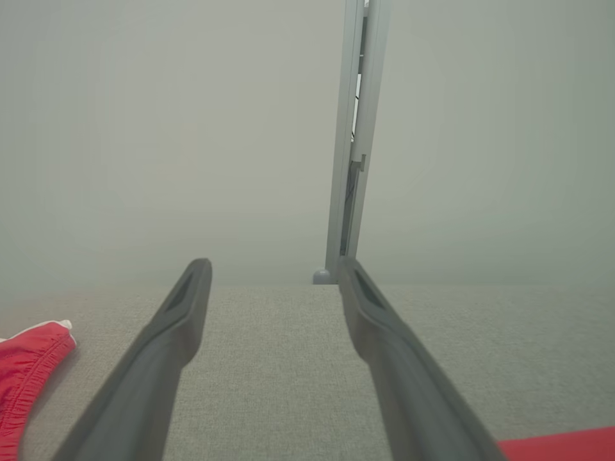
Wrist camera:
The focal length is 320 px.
| the spot at column 118, row 36 depth value (centimeters) | 51.8 |
| lens-to-spot at column 289, row 262 distance (centimeters) | 73.1 |
| the spot at column 507, row 244 camera distance (centimeters) | 75.1 |
| camera proximity the spot at column 588, row 281 vs the spot at column 91, row 77 | spot at column 91, row 77 |
| the spot at column 360, row 102/the spot at column 251, row 433 farther from lens | spot at column 360, row 102 |
